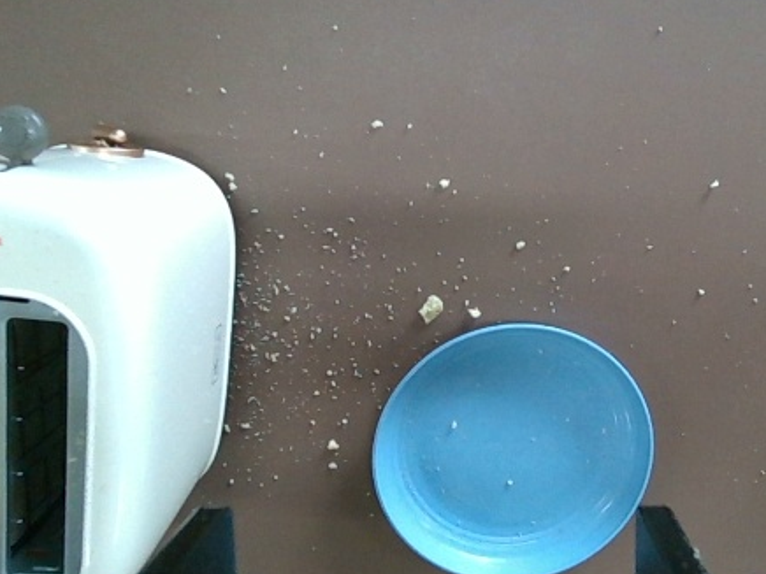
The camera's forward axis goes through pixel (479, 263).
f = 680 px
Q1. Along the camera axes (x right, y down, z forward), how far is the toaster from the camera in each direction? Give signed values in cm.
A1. (-16.8, -0.1, 28.2)

